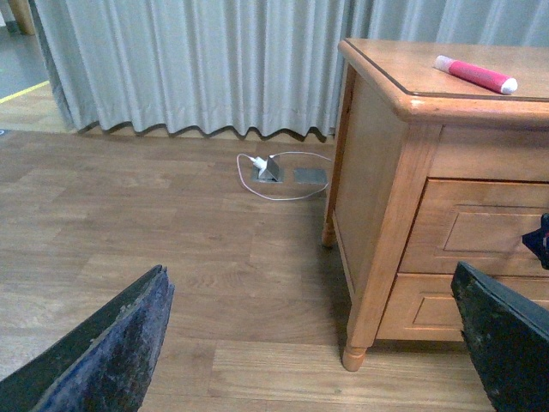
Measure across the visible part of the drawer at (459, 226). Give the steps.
True span: about 16.0 cm
Edge pixels: (412, 225), (535, 229)
Span in pixels = sqrt((535 - 412)^2 + (229 - 225)^2) = 123 px
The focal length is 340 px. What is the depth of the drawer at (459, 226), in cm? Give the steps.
Distance from the camera = focal length * true span / span in pixels = 340 * 16.0 / 123 = 44.2 cm
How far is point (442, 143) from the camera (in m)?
0.368
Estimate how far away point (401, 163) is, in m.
0.382
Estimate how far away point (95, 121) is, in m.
1.562
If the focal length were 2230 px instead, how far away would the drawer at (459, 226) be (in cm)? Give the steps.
Distance from the camera = focal length * true span / span in pixels = 2230 * 16.0 / 123 = 290.1 cm
